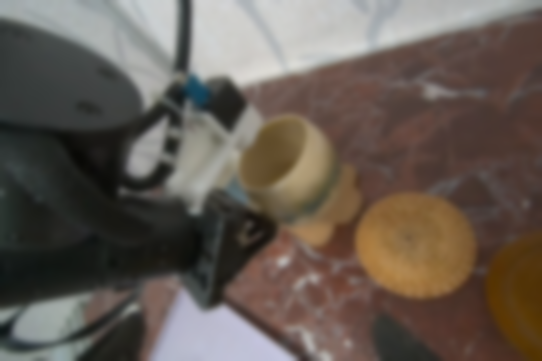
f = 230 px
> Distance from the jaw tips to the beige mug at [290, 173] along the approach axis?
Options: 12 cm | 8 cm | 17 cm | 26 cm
12 cm
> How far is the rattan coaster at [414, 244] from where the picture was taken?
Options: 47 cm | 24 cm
24 cm
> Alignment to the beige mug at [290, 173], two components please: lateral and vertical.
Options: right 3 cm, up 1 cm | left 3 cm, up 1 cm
right 3 cm, up 1 cm
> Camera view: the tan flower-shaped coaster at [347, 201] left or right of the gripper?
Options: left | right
right
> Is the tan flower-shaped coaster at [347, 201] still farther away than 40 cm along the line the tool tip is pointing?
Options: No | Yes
No
